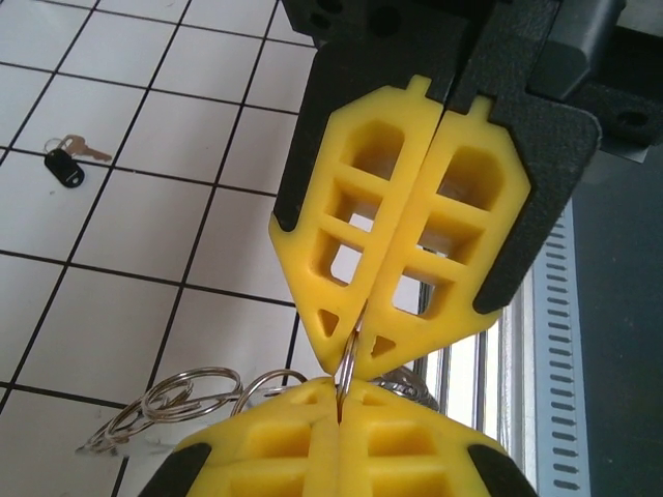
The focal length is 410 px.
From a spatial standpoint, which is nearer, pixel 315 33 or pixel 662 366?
pixel 315 33

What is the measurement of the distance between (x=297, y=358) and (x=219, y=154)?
0.686 feet

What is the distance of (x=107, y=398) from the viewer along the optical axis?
0.30 m

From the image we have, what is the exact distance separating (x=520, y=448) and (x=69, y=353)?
35.2 centimetres

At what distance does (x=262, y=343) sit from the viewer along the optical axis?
1.071 feet

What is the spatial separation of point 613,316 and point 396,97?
0.37 m

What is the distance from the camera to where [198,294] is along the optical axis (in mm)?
339

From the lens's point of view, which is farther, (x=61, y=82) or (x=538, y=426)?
(x=61, y=82)

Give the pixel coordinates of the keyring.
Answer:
(171, 402)

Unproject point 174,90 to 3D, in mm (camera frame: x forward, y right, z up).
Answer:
(424, -162, 167)

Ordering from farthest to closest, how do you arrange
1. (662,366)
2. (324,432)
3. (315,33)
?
(662,366), (315,33), (324,432)

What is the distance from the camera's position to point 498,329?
0.34 metres

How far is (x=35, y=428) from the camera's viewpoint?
0.959 ft

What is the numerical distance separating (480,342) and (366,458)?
0.997 feet

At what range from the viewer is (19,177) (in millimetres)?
372

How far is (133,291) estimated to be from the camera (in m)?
0.34

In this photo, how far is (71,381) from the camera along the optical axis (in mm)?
307

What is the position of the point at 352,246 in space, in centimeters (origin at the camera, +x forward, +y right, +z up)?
(8.8, 0.5, 0.1)
